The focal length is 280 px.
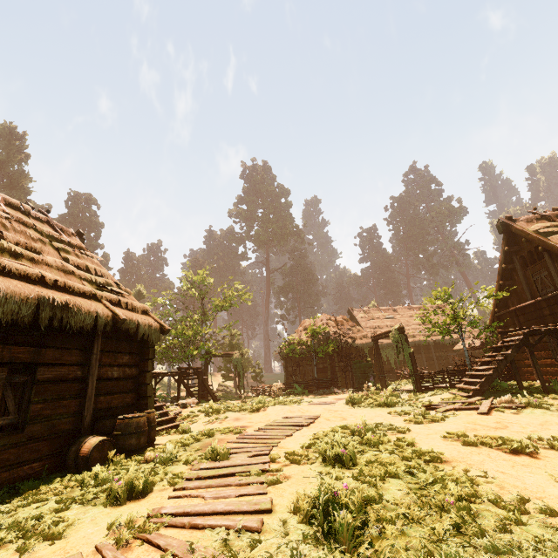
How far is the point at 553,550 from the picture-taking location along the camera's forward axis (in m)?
2.64

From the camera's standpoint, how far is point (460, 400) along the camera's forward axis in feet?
32.0

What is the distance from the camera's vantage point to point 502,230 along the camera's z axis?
13906mm

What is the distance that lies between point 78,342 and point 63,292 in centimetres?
127

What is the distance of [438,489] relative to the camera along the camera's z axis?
3.93 m

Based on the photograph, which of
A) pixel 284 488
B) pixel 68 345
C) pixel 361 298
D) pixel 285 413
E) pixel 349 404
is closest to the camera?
pixel 284 488

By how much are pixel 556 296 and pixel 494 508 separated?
12.5 m

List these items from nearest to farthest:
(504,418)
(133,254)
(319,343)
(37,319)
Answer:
1. (37,319)
2. (504,418)
3. (319,343)
4. (133,254)

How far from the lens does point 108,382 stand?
7.54 meters

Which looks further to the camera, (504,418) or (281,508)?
(504,418)

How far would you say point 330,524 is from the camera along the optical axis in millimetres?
2809

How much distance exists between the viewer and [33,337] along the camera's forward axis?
5.86m

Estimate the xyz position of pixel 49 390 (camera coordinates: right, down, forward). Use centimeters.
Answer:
(-495, 239, 601)

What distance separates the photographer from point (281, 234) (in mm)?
61906

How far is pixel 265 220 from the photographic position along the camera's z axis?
206 feet

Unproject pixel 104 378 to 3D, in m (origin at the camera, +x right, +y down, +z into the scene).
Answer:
(-4.65, 2.65, 7.42)

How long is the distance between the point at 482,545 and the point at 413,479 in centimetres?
152

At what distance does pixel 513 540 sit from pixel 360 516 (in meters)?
1.49

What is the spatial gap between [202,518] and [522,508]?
3836 mm

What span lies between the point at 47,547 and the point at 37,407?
363 cm

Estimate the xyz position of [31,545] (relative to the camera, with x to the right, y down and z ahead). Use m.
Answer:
(-2.66, 2.86, 3.00)

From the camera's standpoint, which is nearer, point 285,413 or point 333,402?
point 285,413

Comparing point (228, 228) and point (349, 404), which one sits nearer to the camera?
point (349, 404)
